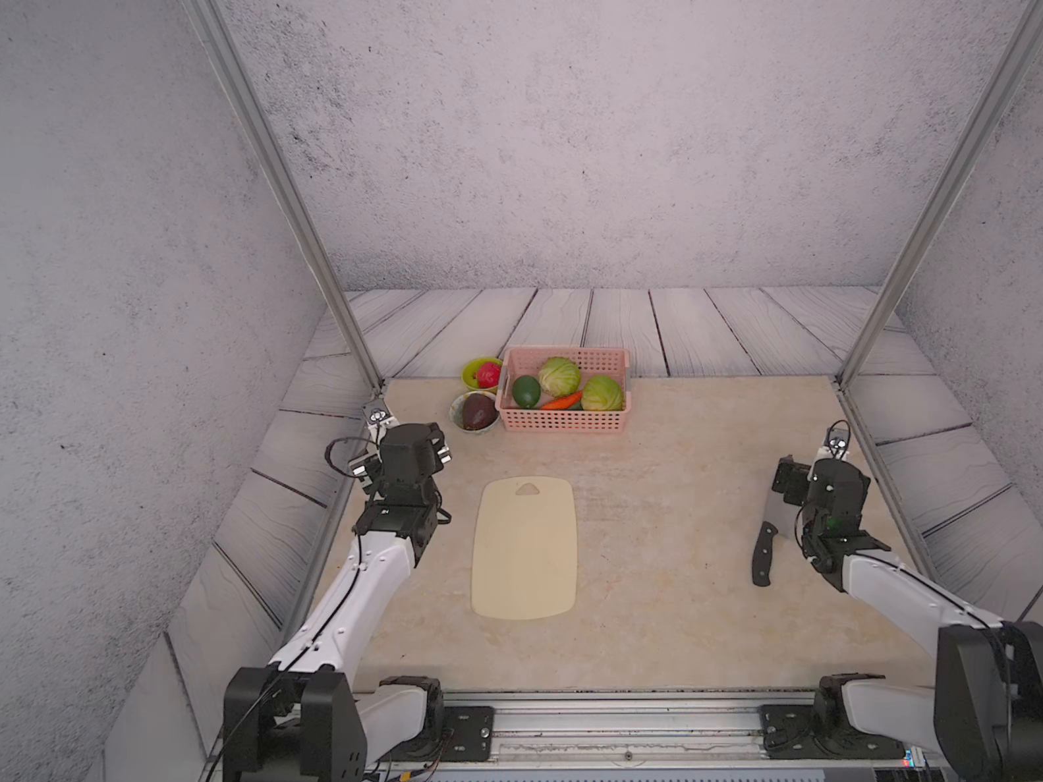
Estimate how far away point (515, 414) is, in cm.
108.1
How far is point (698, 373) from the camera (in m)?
1.27
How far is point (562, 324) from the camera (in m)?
1.15
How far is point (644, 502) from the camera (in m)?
1.02
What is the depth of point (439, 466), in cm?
77.7
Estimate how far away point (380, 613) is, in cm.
51.8
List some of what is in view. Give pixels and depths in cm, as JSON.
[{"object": "orange carrot", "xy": [564, 402], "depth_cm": 117.4}, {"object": "pink plastic basket", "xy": [557, 390], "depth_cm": 114.8}, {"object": "yellow green bowl", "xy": [470, 376], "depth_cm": 120.1}, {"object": "red apple", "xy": [488, 373], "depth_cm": 116.5}, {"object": "dark green avocado", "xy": [524, 389], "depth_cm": 116.8}, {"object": "dark purple eggplant", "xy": [479, 413], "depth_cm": 108.2}]
